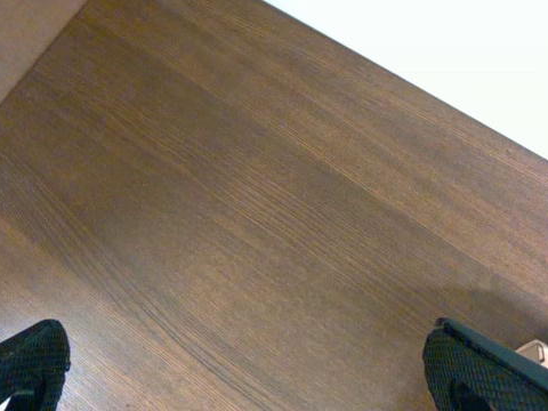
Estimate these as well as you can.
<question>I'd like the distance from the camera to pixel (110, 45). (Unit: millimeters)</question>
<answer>489 millimetres</answer>
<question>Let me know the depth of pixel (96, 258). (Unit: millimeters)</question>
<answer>430 millimetres</answer>
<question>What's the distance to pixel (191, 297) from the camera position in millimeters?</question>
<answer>420 millimetres</answer>
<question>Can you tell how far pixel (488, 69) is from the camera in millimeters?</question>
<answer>397 millimetres</answer>
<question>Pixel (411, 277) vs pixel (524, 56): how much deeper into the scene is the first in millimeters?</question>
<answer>62 millimetres</answer>
